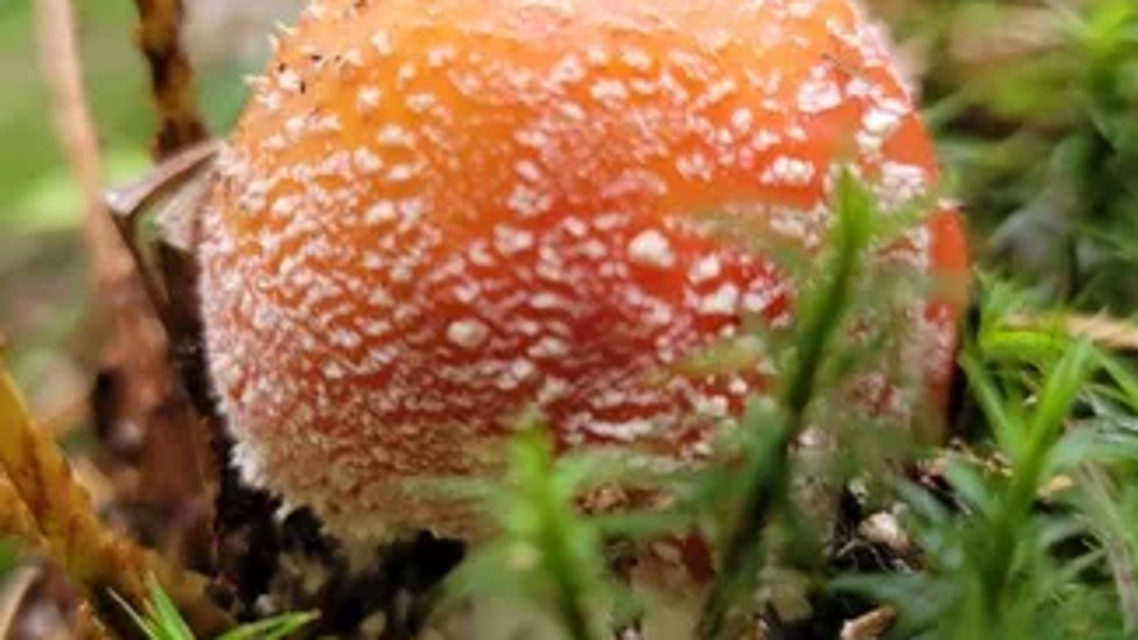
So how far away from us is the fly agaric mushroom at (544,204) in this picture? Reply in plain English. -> 22 centimeters.
